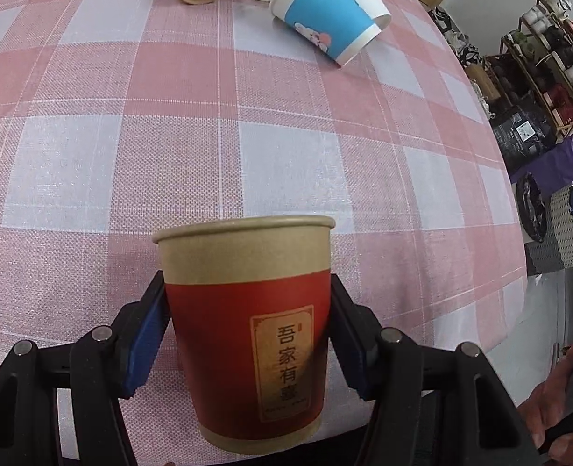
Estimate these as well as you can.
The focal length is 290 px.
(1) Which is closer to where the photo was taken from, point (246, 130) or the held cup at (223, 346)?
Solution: Of the held cup at (223, 346) and point (246, 130), the one nearer the lens is the held cup at (223, 346).
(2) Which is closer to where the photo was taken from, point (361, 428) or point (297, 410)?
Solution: Of point (297, 410) and point (361, 428), the one nearer the lens is point (297, 410).
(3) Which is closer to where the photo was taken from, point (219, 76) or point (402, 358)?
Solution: Of point (402, 358) and point (219, 76), the one nearer the lens is point (402, 358).
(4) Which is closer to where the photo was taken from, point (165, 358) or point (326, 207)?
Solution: Of point (326, 207) and point (165, 358), the one nearer the lens is point (165, 358).
